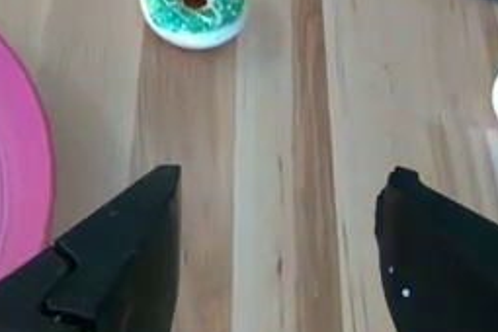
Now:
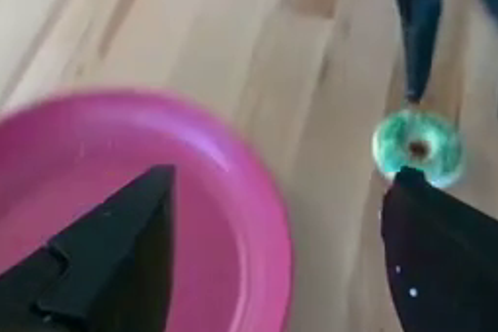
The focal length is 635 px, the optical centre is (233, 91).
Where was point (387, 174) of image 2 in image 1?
[163, 32]
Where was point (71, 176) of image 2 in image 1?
out of view
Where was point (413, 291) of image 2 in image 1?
on the gripper
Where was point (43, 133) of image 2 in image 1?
out of view
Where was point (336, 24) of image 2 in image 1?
out of view
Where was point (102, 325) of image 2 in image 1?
on the gripper
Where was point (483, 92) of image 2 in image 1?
out of view
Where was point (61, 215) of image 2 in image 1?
out of view
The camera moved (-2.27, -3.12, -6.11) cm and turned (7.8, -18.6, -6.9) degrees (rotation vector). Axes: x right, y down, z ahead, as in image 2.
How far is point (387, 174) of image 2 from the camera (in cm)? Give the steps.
Same point in image 1: (163, 32)
Lens distortion: small
With the camera's turn undone = (163, 32) rotated by (-7.8, 18.6, 6.9) degrees = (374, 123)
Disparity in y = 123 − 174 = -51 px
Pixels from centre = 123 − 91 = 32 px
Depth = (focal length × move down − pixels from centre × move ahead) ÷ disparity = (635 × (-3.12) − 32 × (-6.11)) ÷ (-51) = (-1981.2 − (-195.52)) ÷ (-51) = -1785.68 ÷ (-51) = 35.0 cm
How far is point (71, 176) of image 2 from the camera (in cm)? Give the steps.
Same point in image 1: out of view, so can't triangulate
Depth by eye ≈ 35.6 cm
